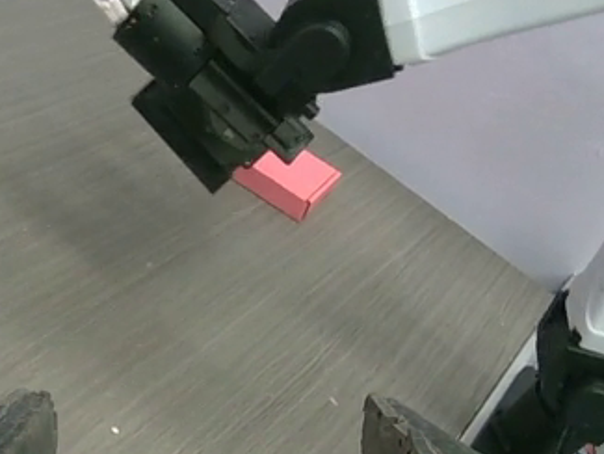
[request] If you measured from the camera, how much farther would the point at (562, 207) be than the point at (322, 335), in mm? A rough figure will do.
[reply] 231 mm
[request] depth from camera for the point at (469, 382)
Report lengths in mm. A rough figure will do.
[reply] 658 mm
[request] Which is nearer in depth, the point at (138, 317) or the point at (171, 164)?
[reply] the point at (138, 317)
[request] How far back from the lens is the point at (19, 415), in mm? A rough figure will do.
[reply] 117 mm
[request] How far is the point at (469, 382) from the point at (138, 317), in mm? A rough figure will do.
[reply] 302 mm
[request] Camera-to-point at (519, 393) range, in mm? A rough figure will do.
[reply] 667 mm
